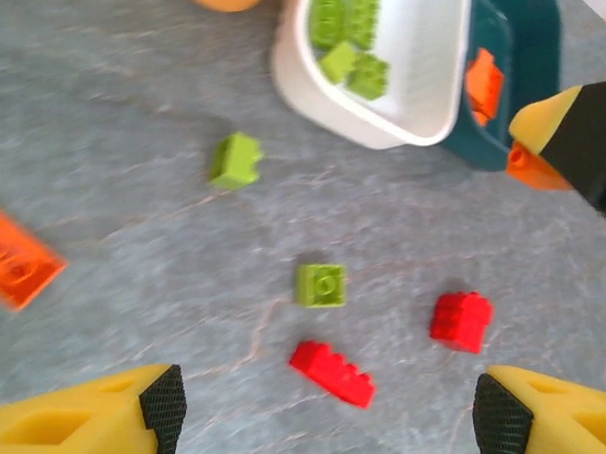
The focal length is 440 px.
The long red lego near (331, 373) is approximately 1.1 in in width.
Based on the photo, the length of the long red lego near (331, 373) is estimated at 2.8 in.
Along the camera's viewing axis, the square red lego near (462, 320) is 15.9 in out.
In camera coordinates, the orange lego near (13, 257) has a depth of 8.9 in.
